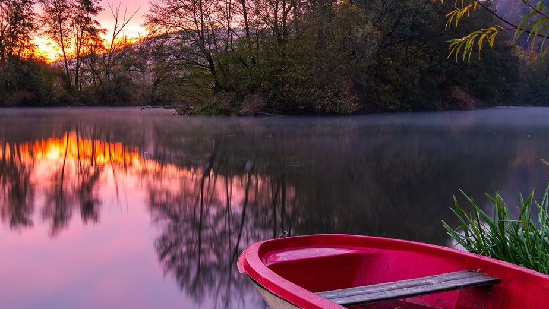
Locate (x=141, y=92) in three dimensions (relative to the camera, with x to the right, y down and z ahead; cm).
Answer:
(-839, -388, 4044)

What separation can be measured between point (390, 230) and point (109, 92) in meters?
36.4

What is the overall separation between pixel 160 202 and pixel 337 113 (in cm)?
1993

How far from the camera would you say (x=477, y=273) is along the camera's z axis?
349 centimetres

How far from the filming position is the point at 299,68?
81.7 feet

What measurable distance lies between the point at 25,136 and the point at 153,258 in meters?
12.6

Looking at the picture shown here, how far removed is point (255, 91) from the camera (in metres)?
25.6

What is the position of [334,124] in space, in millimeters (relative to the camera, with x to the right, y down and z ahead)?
(2004, -1007, 21384)

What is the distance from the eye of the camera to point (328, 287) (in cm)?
390

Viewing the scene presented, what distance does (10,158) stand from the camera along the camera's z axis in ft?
40.4

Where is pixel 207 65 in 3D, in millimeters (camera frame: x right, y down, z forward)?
(-2681, -3578, 25779)

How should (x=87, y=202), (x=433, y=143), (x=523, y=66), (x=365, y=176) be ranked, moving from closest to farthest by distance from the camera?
(x=87, y=202)
(x=365, y=176)
(x=433, y=143)
(x=523, y=66)

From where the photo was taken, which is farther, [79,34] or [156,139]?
[79,34]

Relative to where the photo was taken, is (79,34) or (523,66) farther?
(523,66)

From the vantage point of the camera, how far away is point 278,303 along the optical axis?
3.19 meters

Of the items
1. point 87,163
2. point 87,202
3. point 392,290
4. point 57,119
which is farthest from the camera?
point 57,119

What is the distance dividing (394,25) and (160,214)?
2357cm

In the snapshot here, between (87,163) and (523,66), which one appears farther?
(523,66)

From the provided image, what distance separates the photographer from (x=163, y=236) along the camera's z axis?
6350mm

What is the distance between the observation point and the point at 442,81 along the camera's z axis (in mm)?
35920

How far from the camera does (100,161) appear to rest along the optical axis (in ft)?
39.8

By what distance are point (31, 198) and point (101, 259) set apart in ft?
10.8

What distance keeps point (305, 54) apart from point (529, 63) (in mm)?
32396
